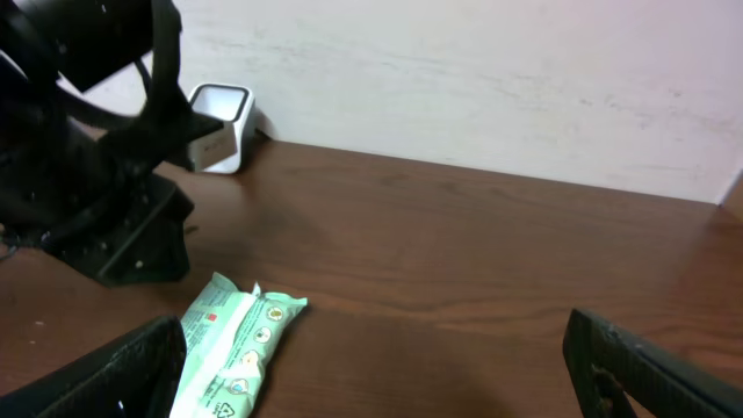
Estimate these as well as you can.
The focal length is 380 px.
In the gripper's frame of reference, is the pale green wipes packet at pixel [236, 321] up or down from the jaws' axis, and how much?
Down: 0.111 meters.

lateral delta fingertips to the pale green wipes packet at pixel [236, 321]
Left: 0.093 meters.

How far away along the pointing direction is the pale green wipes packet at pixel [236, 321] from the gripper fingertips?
0.134 meters.

